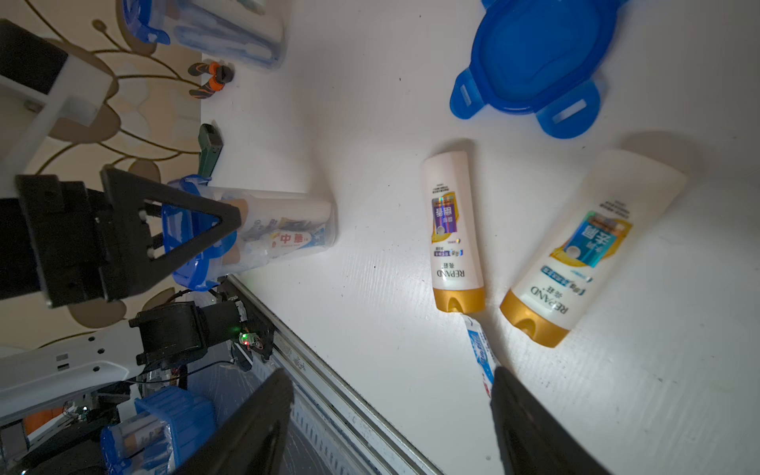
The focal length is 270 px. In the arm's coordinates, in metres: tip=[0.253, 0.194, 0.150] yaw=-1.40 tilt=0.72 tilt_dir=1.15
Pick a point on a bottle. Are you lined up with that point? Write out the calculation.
Bottle: pixel (629, 189)
Spot straight below the gripper: (495, 288)
Gap right in the picture ≈ 0.072 m
Gap up in the picture ≈ 0.069 m
Picture right, in the arm's axes = (cos(yaw), sin(yaw)) = (cos(-1.40), sin(-1.40)) = (0.170, -0.985)
Picture up, in the arm's axes = (-sin(yaw), cos(yaw)) = (0.985, 0.170)
Move = gap right × picture right + gap up × picture up = 0.072 × (0.170, -0.985) + 0.069 × (0.985, 0.170) = (0.080, -0.059) m
New position = tip + move = (0.253, 0.194) + (0.080, -0.059) = (0.333, 0.135) m
Distance to move = √(0.080² + (-0.059)²) = 0.099 m
Lined up (within 0.02 m)? 0.099 ≥ 0.02, so no
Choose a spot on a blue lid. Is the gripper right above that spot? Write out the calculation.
Blue lid: pixel (542, 42)
Spot straight below the gripper: (495, 288)
Gap right in the picture ≈ 0.025 m
Gap up in the picture ≈ 0.159 m
Picture right, in the arm's axes = (cos(yaw), sin(yaw)) = (cos(-1.40), sin(-1.40)) = (0.170, -0.985)
Picture up, in the arm's axes = (-sin(yaw), cos(yaw)) = (0.985, 0.170)
Move = gap right × picture right + gap up × picture up = 0.025 × (0.170, -0.985) + 0.159 × (0.985, 0.170) = (0.161, 0.002) m
New position = tip + move = (0.253, 0.194) + (0.161, 0.002) = (0.414, 0.196) m
Distance to move = √(0.161² + 0.002²) = 0.161 m
Lined up (within 0.02 m)? 0.161 ≥ 0.02, so no
